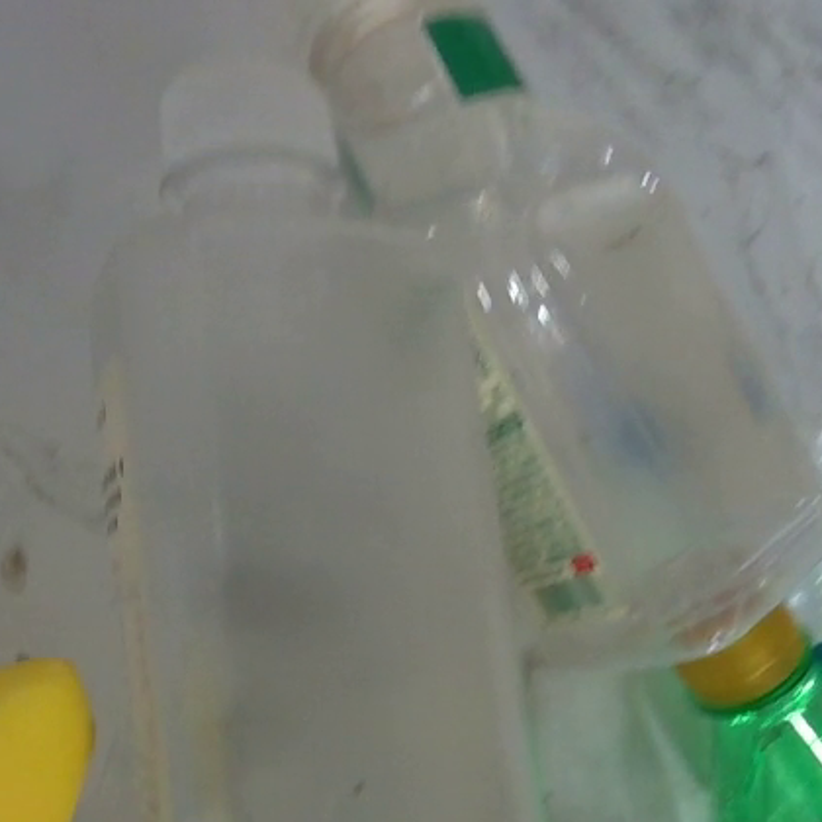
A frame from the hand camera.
[request] How far to go forward till I'm level with the white cap at [239, 102]? (Unit: m) Just the number.
[reply] 0.073
[request] Could you tell me the side and height adjustment to line the gripper up with the white cap at [239, 102]? (Unit: m)
[reply] left by 0.040 / up by 0.063
[request] Can you tell me how I should move the hand, sideways, vertically and forward or back, to get to the green bottle at [795, 817]? (Unit: m)
[reply] right by 0.075 / down by 0.086 / forward by 0.047
[request] Say whether the green label at [474, 57] is less than 0.23 meters from the pincer tips. Yes or no?
[reply] yes
